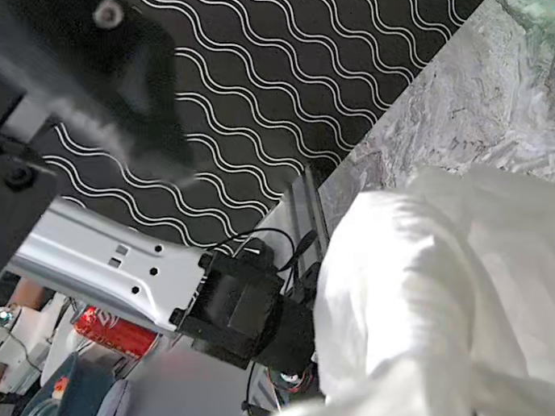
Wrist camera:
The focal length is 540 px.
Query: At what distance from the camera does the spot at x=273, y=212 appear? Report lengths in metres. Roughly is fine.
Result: 0.85
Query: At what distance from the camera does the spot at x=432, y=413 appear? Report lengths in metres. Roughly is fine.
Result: 0.09
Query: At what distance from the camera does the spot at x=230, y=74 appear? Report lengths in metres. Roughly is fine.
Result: 0.75
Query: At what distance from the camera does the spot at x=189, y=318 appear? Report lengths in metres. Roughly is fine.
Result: 0.52
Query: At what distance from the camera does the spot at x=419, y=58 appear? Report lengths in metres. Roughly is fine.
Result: 0.75
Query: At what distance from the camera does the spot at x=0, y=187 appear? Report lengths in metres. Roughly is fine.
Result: 0.18
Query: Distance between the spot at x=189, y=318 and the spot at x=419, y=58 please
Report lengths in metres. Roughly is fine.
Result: 0.46
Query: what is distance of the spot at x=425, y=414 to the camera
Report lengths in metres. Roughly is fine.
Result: 0.09
